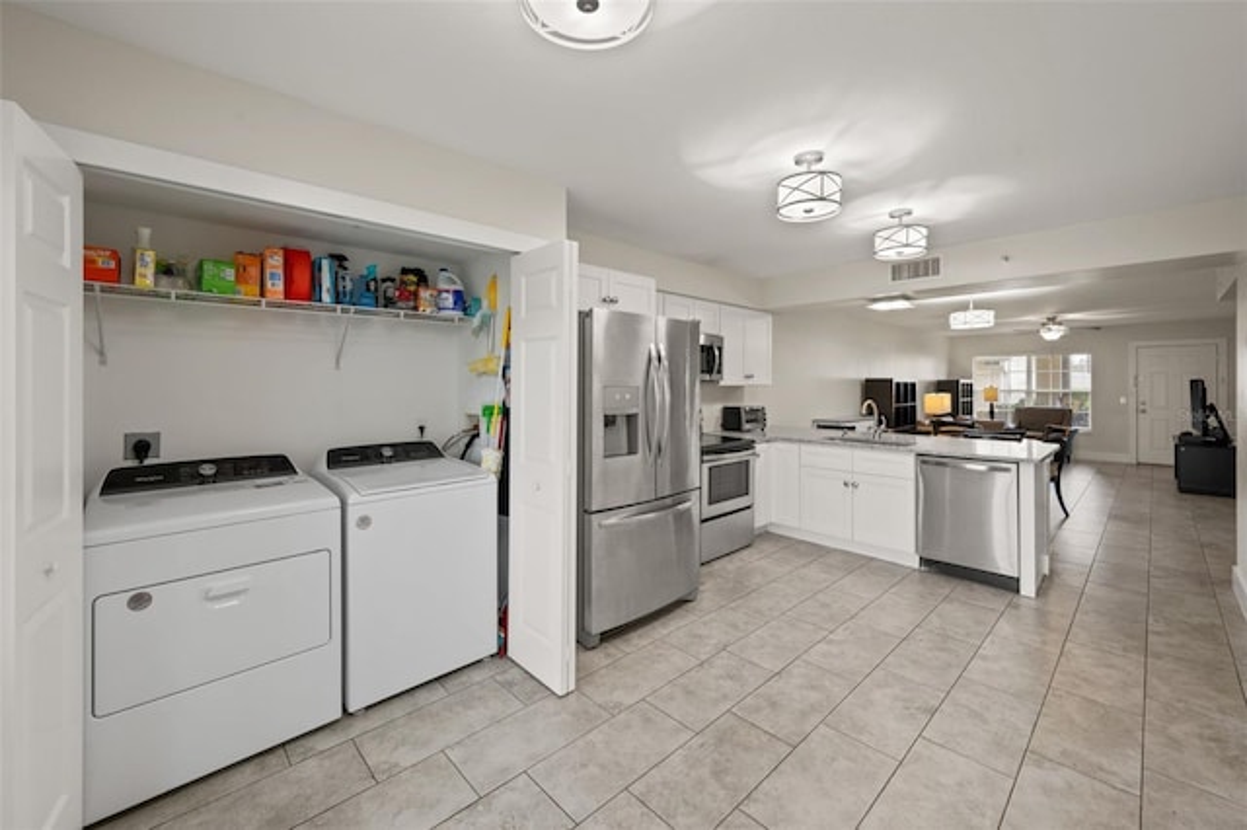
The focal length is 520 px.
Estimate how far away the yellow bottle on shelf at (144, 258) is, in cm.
202.5
